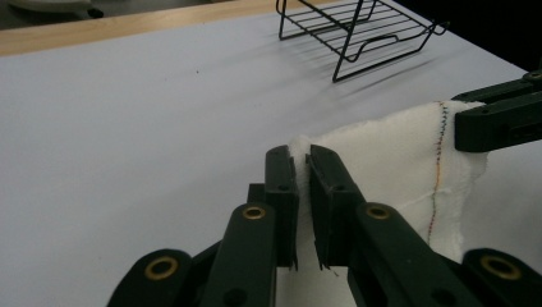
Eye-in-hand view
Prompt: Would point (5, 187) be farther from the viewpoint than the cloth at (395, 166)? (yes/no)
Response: yes

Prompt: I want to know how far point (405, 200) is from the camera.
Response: 13.5 centimeters

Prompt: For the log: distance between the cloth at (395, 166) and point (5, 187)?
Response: 24.8 centimeters

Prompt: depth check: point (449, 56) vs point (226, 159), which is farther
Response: point (449, 56)

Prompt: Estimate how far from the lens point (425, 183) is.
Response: 13.8 centimeters

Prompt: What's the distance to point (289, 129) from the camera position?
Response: 26.7 centimeters

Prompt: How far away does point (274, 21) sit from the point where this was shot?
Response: 41.3 centimeters

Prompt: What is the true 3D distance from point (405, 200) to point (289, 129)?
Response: 14.8 centimeters

